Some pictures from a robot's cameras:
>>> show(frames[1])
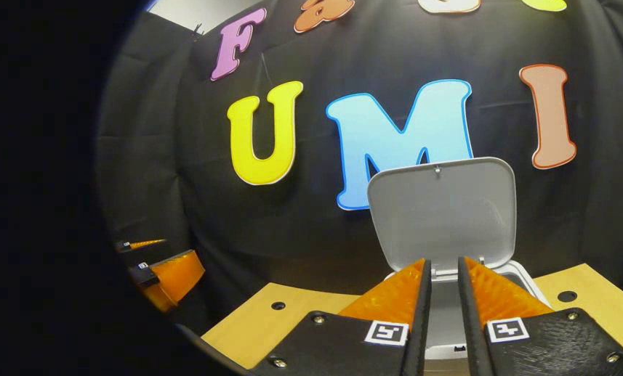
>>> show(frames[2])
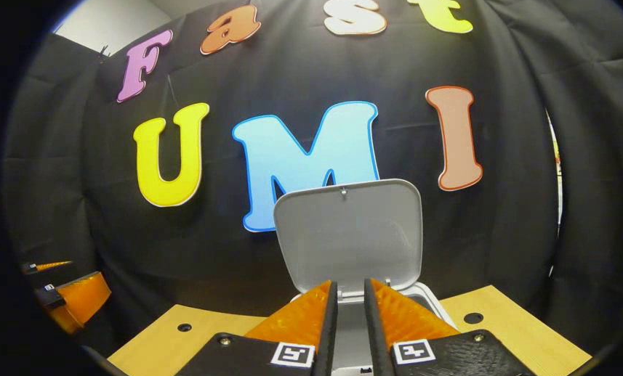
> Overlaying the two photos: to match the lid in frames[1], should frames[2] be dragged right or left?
right
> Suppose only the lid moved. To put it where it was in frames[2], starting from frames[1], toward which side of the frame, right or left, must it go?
left
